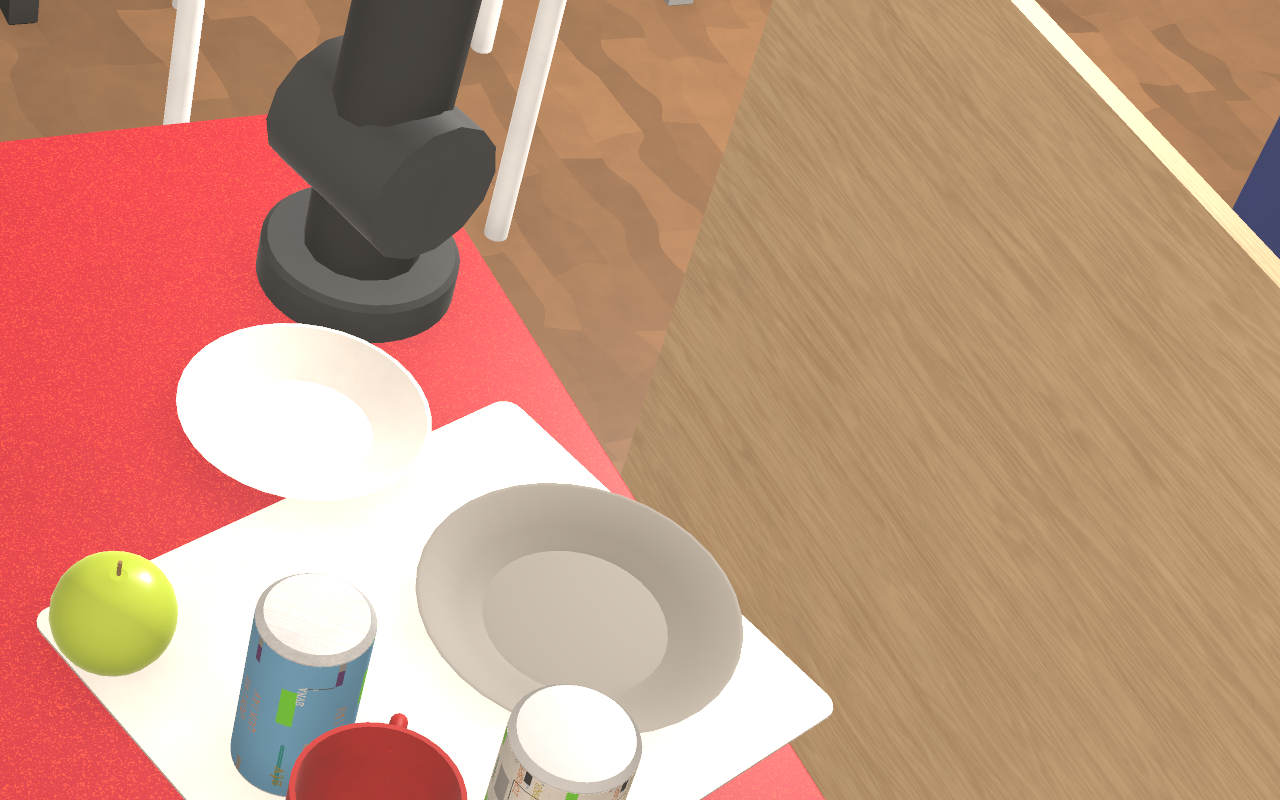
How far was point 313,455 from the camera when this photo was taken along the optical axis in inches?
59.43

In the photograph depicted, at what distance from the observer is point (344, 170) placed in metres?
1.527

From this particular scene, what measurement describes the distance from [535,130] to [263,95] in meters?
0.337

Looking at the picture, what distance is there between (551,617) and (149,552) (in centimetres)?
24.9

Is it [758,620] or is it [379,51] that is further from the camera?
[758,620]

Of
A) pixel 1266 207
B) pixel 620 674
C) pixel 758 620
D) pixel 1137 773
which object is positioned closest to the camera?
pixel 620 674

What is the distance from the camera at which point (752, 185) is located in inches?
79.80

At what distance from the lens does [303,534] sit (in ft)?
4.799

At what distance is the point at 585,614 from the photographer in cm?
146.3

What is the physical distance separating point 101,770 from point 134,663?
0.204 ft

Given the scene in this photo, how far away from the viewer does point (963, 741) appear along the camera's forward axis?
1.881 m

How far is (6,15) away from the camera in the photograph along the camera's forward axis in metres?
2.816

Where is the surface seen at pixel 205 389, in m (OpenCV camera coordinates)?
(-0.281, -0.007, 1.516)

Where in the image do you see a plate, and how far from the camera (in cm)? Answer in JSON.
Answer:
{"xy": [579, 601], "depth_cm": 147.0}

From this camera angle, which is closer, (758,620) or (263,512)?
(263,512)

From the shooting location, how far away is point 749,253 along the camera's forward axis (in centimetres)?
204.9

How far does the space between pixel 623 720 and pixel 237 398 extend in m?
0.406

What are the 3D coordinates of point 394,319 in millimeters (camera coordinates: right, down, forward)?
(-167, -55, 1596)
